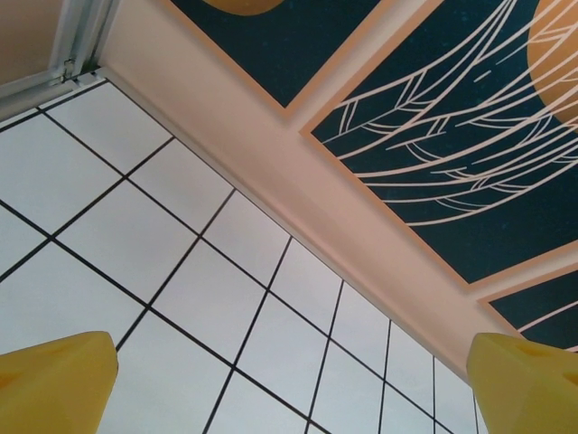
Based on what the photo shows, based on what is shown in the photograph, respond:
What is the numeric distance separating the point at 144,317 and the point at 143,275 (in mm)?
40

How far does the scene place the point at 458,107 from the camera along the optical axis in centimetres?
36.8

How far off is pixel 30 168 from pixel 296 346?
1.045 feet

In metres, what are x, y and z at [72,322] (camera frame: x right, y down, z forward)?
(-0.169, 0.081, 0.279)

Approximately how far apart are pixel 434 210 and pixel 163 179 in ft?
1.084

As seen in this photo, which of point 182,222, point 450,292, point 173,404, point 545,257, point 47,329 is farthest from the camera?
point 450,292

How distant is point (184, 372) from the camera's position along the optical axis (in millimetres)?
312

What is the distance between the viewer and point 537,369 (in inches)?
2.88

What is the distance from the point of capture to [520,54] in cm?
32.5

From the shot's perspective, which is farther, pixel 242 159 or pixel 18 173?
pixel 242 159

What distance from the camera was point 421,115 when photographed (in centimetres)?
38.4

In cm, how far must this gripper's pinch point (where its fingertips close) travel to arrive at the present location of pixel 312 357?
33.8

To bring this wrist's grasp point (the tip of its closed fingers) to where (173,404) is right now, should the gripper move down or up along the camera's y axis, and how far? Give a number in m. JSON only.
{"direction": "down", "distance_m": 0.119}

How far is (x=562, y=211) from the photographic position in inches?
15.71

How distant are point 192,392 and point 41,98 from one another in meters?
0.328

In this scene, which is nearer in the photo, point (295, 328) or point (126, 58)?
point (295, 328)

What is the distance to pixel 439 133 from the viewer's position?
1.277ft

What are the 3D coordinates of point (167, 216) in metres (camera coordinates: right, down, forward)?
(-0.128, -0.003, 0.383)

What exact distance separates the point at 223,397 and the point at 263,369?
0.053m

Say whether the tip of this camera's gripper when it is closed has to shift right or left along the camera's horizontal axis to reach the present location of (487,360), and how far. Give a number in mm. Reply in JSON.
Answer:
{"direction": "right", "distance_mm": 48}

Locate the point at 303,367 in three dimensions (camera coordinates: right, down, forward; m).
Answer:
(0.018, 0.163, 0.392)

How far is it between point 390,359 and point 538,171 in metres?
0.296

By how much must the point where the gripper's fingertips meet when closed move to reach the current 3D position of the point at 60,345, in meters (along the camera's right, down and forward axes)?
(-0.053, -0.005, -0.012)

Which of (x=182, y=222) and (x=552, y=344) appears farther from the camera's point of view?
(x=552, y=344)

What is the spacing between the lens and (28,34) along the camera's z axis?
1.209 ft

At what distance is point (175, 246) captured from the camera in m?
0.371

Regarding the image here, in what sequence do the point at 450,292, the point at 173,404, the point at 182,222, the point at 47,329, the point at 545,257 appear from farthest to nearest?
1. the point at 450,292
2. the point at 545,257
3. the point at 182,222
4. the point at 173,404
5. the point at 47,329
